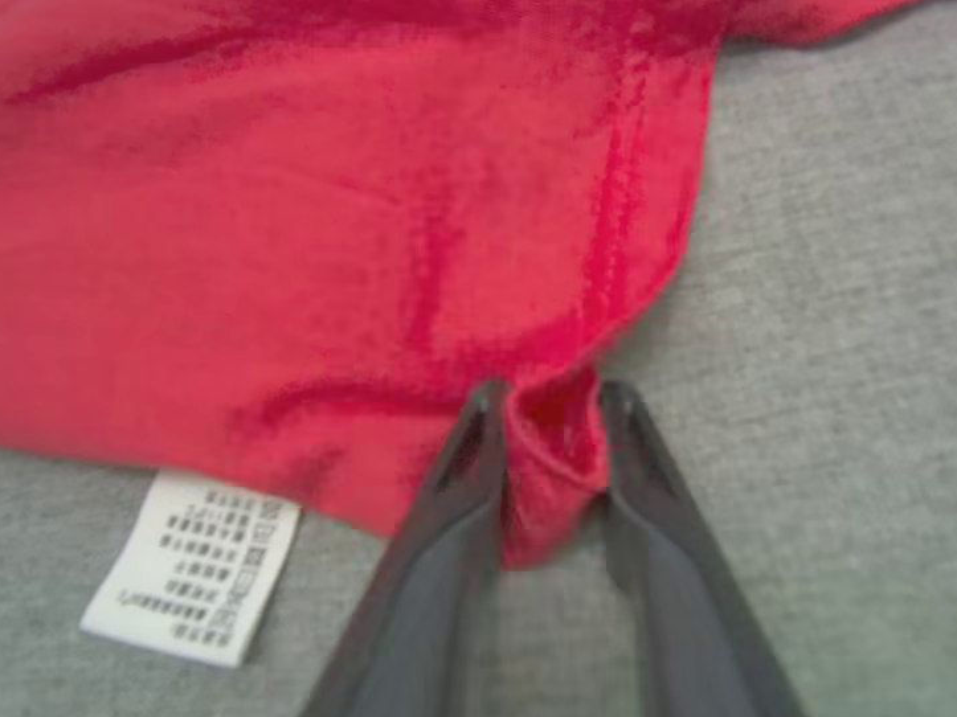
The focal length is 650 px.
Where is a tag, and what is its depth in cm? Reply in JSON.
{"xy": [191, 568], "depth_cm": 9.1}
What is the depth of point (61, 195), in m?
0.115
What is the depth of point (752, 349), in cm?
9.6
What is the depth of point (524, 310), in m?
0.100
